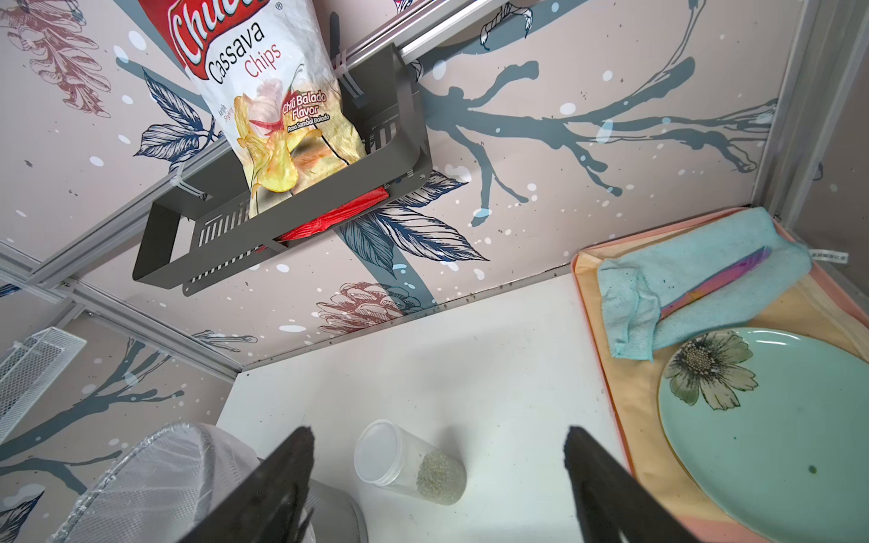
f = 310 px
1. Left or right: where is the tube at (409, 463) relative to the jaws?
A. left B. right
A
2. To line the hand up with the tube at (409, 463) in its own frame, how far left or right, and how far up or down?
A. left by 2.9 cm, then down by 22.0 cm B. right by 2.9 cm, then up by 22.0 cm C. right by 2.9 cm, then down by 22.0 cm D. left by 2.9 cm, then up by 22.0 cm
A
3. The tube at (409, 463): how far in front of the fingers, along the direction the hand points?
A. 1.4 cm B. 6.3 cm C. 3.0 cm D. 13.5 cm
D
